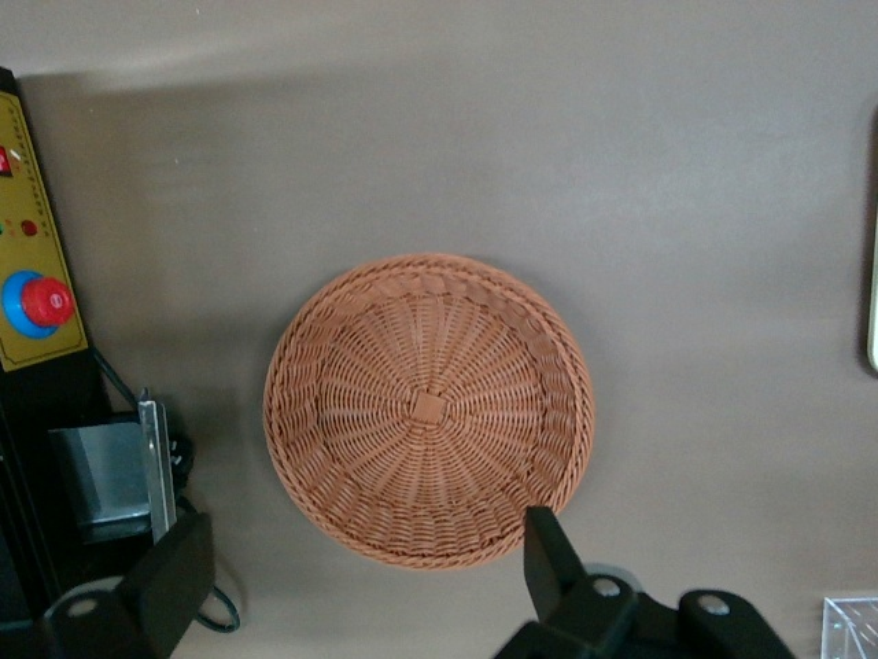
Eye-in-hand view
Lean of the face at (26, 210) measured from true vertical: 1°
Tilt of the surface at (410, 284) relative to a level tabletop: 60°
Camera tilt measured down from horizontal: 80°
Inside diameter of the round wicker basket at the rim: 27 cm
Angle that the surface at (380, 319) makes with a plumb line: 82°
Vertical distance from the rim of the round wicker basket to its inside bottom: 5 cm
